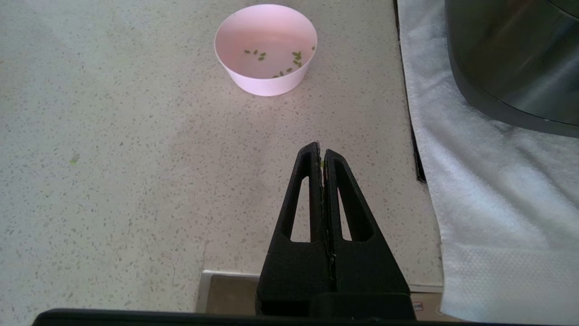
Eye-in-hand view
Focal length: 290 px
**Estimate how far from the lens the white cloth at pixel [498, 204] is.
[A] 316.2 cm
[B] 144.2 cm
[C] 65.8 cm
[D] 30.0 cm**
D

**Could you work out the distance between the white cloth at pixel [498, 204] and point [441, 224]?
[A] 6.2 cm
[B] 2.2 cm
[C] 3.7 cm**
A

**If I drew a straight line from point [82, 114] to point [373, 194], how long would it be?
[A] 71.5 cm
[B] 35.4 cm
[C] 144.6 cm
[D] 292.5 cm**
B

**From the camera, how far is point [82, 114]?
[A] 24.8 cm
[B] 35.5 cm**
B

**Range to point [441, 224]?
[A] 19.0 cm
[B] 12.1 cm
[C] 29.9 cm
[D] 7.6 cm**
C

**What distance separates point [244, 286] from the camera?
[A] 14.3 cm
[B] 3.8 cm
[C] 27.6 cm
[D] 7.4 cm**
C

